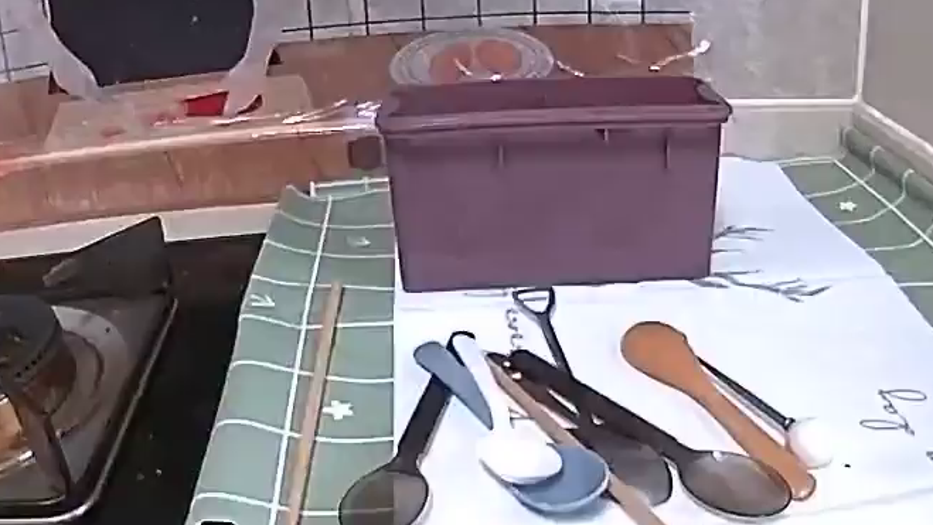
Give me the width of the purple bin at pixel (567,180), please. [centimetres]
About 18.3 cm across.
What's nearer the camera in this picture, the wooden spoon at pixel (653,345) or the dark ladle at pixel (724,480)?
It looks like the dark ladle is nearer.
